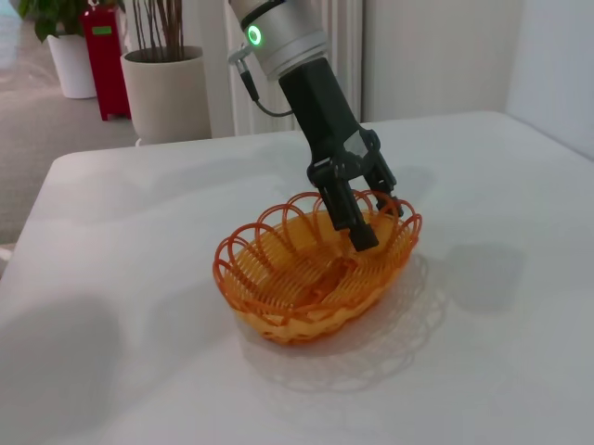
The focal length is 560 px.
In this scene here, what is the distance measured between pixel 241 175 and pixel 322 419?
0.362m

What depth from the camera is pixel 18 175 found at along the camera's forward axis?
7.504 ft

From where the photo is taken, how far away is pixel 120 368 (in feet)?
1.180

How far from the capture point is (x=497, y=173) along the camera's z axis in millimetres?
604

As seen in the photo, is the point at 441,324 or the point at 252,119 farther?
the point at 252,119

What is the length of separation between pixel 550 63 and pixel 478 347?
0.455 m

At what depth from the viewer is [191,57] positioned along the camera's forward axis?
2258mm

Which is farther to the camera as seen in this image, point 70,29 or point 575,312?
point 70,29

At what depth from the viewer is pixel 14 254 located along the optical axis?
494mm

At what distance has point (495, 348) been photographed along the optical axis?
36.2 centimetres

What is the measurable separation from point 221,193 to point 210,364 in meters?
0.261

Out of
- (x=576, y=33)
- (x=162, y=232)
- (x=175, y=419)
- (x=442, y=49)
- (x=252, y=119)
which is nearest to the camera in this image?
(x=175, y=419)

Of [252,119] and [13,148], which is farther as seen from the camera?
[13,148]

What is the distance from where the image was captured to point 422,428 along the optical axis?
1.009 ft

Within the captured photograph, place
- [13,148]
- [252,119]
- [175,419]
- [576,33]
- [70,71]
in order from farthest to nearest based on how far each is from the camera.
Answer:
1. [70,71]
2. [13,148]
3. [252,119]
4. [576,33]
5. [175,419]

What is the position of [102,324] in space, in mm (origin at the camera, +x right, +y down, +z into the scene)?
(-142, 71, 401)

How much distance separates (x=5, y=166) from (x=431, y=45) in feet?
6.548

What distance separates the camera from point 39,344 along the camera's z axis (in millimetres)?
385

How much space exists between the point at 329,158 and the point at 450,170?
0.274 metres

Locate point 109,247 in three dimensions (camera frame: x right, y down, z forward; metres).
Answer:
(-0.171, 0.021, 0.498)

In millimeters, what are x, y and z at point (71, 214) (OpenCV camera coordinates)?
(-229, -9, 559)

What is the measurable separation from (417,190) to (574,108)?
0.225m

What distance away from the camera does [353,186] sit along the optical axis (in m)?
0.582
